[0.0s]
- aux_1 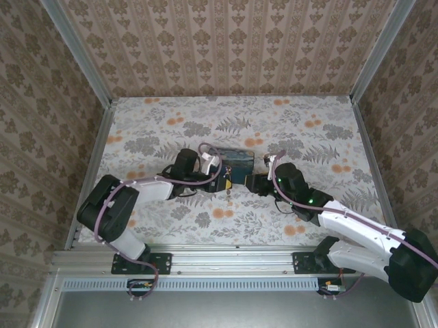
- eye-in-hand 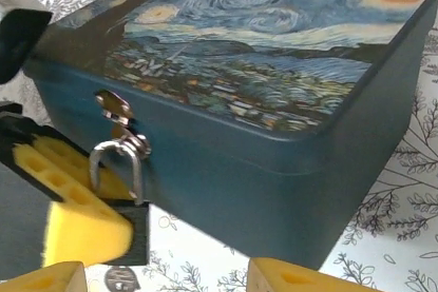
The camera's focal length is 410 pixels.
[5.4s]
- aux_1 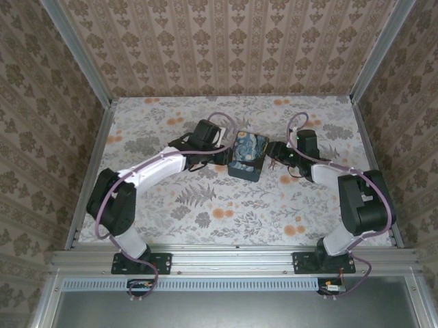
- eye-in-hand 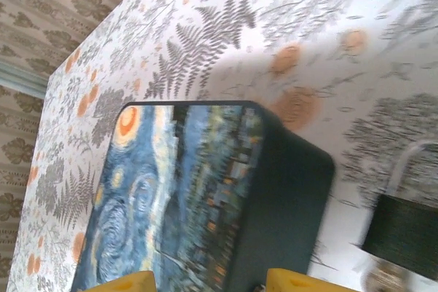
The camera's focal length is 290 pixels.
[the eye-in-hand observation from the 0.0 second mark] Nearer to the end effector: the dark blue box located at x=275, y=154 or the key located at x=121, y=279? The dark blue box
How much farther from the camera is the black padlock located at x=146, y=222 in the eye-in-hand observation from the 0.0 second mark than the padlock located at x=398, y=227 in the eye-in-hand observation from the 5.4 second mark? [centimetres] 6.1cm
